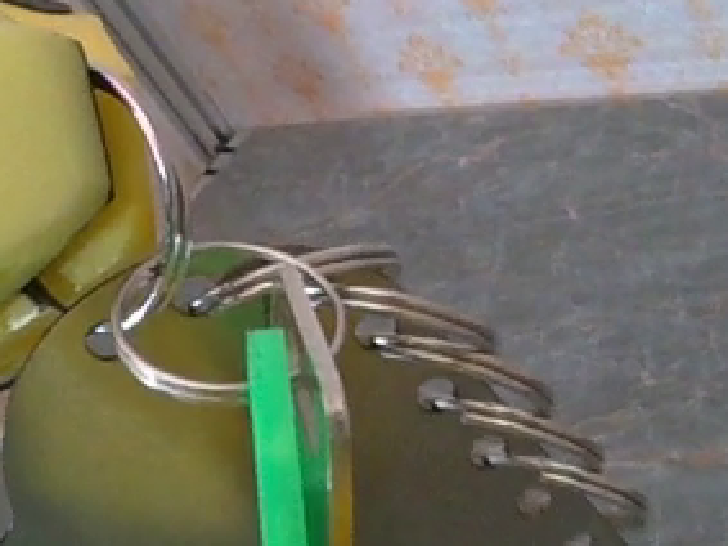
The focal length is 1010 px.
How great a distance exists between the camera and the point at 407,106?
79.1cm

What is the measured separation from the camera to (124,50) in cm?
87.7

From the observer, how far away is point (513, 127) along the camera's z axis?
2.291ft

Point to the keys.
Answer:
[515, 526]

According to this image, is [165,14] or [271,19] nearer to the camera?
[271,19]

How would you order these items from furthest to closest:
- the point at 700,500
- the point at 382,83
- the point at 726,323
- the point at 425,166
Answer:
the point at 382,83
the point at 425,166
the point at 726,323
the point at 700,500

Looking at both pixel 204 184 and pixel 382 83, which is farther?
pixel 204 184

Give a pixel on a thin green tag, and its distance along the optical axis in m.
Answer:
[276, 449], 0.065 m

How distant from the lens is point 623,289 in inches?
21.22

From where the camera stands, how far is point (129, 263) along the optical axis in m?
0.090

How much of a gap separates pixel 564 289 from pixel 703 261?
7.5 cm

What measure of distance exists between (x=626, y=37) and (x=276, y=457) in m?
0.611

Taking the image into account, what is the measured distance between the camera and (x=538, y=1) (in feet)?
2.118

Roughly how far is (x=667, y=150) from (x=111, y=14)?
0.495 meters

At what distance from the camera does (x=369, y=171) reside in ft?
2.468

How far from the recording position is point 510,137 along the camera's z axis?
27.16 inches

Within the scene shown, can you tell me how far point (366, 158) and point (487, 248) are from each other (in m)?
0.182

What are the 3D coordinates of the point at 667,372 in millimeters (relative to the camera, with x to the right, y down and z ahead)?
(145, 47, 487)

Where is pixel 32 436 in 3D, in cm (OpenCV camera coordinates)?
(-4.0, 2.0, 11.9)

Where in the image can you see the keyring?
(171,233)
